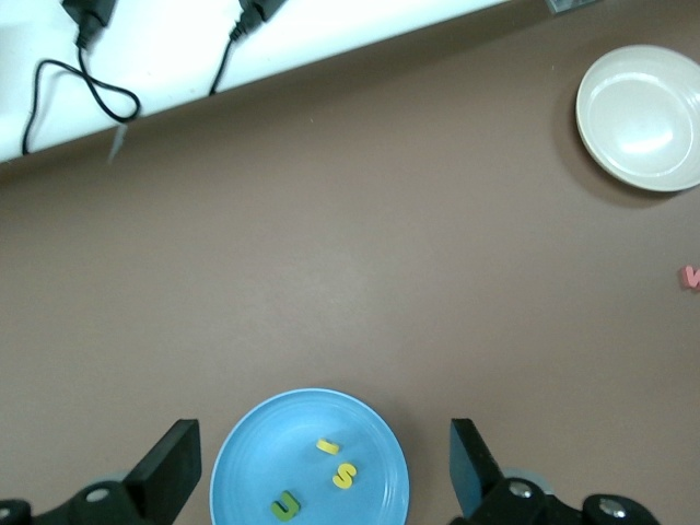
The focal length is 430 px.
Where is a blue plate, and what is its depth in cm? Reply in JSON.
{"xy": [270, 456], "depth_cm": 44.2}
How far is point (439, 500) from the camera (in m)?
0.445
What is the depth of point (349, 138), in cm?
52.5
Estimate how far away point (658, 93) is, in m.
0.549
